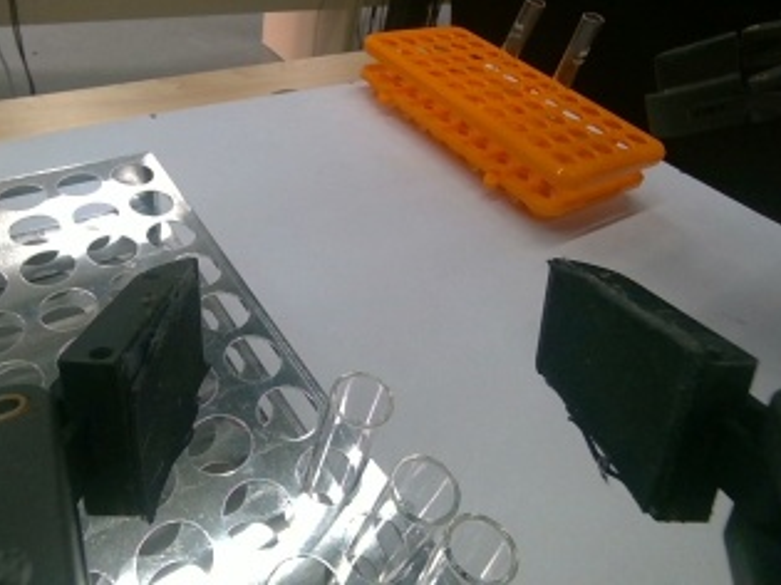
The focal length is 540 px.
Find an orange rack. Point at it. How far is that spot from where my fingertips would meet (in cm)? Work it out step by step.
Where the fingertips would meet: pixel (365, 297), depth ≈ 11.2 cm
Orange rack: pixel (551, 149), depth ≈ 37.6 cm
Forward = object depth - fingertip depth = 37.6 - 11.2 = 26.4 cm
Right of the fingertips ≈ 15.4 cm
Down from the fingertips ≈ -9.9 cm
Total distance = √(forward² + right² + down²) = √(26.4² + 15.4² + (-9.9)²) = 32.1 cm
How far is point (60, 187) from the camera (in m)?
0.230
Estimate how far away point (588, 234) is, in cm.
39.2
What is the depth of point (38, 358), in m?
0.168
